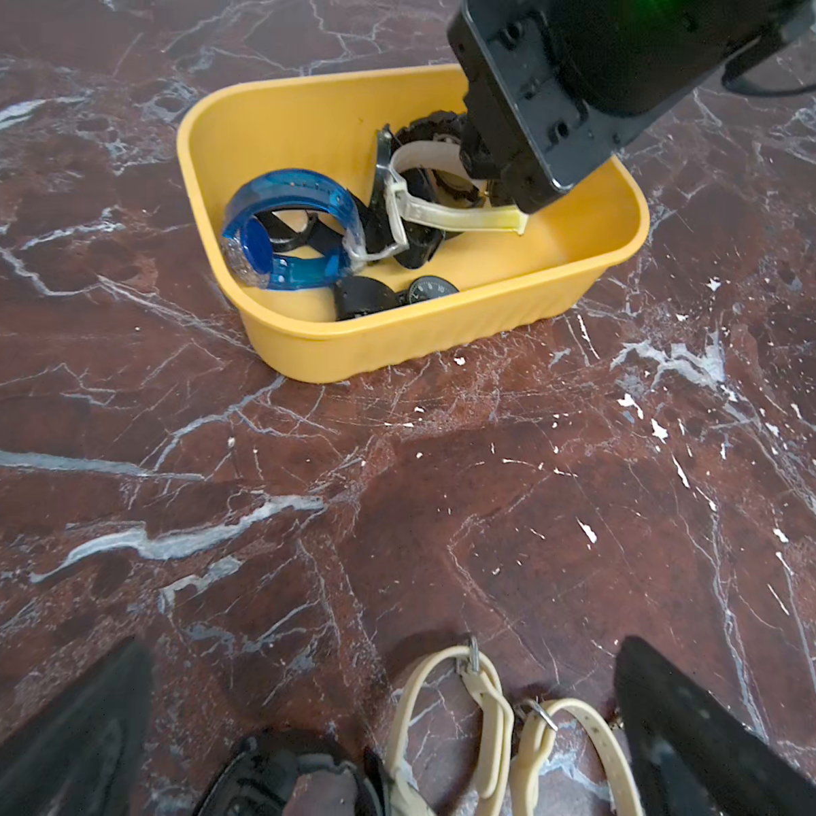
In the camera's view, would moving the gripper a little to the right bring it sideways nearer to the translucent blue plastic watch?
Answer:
no
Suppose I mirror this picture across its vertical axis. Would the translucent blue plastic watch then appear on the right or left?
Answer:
right
